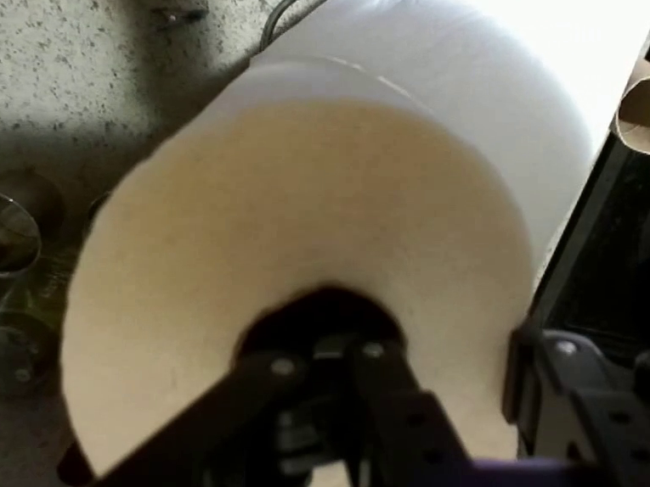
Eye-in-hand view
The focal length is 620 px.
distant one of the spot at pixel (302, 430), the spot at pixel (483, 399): the spot at pixel (483, 399)
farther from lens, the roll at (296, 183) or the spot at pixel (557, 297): the spot at pixel (557, 297)
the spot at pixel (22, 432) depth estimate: 59.8cm
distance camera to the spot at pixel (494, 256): 13.4cm
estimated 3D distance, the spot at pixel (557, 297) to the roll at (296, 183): 64.5cm
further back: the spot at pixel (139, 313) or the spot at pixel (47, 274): the spot at pixel (47, 274)
